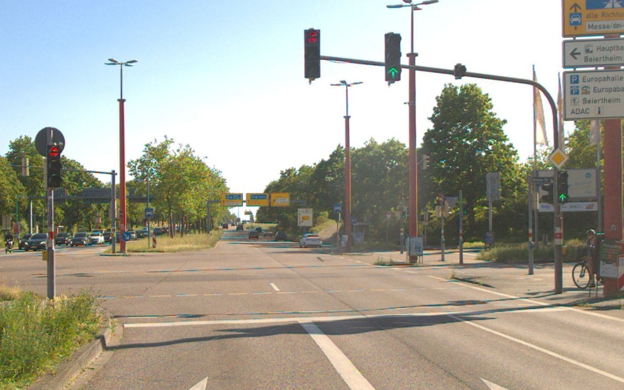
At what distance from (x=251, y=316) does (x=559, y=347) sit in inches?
230

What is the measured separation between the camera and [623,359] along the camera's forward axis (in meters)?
10.6

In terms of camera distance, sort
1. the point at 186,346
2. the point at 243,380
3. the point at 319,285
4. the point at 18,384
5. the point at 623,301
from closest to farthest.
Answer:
the point at 18,384 → the point at 243,380 → the point at 186,346 → the point at 623,301 → the point at 319,285

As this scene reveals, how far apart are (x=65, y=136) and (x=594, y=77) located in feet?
41.5

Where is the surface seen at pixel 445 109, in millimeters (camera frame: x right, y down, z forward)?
(12080, -7371, 78077)

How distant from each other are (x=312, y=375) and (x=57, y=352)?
2.72 meters

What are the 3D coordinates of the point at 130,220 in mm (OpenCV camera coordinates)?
(-11587, 1527, 52897)

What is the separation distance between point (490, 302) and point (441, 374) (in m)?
10.4

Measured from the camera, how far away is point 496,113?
81.4m

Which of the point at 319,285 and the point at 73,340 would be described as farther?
the point at 319,285

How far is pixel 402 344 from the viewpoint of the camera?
38.6 feet

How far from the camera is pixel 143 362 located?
31.8 ft

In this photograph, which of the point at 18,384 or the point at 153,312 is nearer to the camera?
the point at 18,384

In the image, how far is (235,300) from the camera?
63.6 ft

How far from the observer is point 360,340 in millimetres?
12059

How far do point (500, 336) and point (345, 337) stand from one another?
7.78 ft

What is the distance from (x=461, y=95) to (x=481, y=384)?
7287 cm

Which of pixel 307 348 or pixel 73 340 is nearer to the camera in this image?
pixel 73 340

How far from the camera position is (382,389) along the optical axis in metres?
8.31

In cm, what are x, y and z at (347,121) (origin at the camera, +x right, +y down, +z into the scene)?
(279, -544, 6634)

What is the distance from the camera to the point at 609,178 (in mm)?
50429

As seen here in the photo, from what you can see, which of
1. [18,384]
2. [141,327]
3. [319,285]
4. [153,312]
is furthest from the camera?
[319,285]

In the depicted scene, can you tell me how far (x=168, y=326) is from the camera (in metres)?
13.5
